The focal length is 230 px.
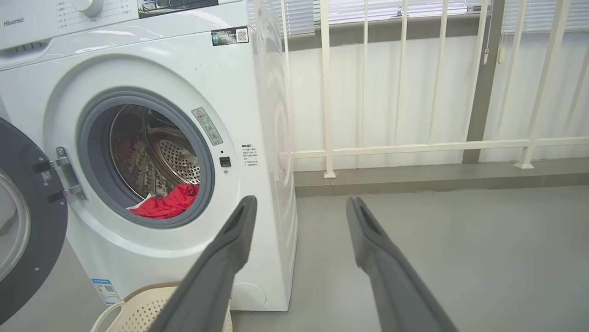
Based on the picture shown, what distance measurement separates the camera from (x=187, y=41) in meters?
0.381

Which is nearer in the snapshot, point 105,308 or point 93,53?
point 93,53

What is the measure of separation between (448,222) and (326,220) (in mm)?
509

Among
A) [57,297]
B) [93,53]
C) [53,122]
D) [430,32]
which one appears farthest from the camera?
[430,32]

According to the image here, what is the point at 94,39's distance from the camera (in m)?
0.394

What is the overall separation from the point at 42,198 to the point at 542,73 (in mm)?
1972

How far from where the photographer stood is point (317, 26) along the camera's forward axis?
1162 millimetres

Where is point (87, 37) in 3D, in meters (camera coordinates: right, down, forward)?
(-0.374, -0.263, 0.393)

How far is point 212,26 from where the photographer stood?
1.217 ft

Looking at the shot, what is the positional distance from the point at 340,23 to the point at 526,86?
3.322 ft

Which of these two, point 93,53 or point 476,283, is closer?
point 93,53

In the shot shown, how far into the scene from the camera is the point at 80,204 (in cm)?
54.3

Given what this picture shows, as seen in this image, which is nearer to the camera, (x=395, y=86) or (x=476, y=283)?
(x=476, y=283)

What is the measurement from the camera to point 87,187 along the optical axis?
529 mm

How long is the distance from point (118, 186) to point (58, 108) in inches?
8.19

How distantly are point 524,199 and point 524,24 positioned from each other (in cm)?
83.3

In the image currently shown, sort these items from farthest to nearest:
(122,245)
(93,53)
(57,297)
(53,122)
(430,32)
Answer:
(430,32), (57,297), (122,245), (53,122), (93,53)

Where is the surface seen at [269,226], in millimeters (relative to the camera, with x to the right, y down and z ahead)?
(-54, 97, 504)

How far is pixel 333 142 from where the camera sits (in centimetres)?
133.7

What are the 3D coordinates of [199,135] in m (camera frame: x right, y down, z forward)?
(-0.192, -0.095, 0.458)

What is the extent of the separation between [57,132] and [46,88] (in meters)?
0.096

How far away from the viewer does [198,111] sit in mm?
439

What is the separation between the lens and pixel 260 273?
556 millimetres
